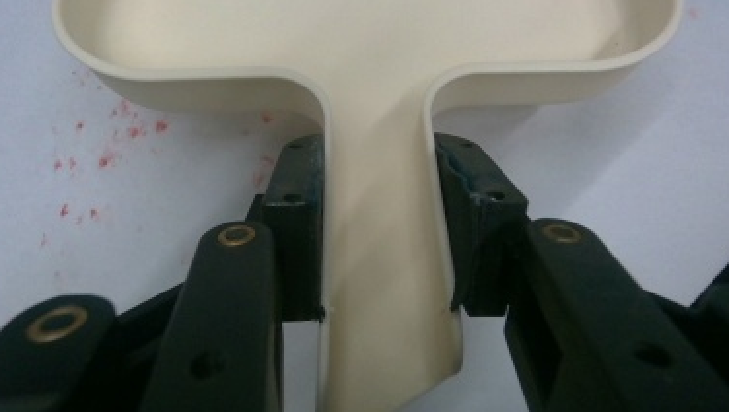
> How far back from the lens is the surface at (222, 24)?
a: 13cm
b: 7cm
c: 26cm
a
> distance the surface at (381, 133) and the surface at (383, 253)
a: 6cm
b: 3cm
b
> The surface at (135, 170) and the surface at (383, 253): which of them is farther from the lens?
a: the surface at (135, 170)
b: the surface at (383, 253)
a
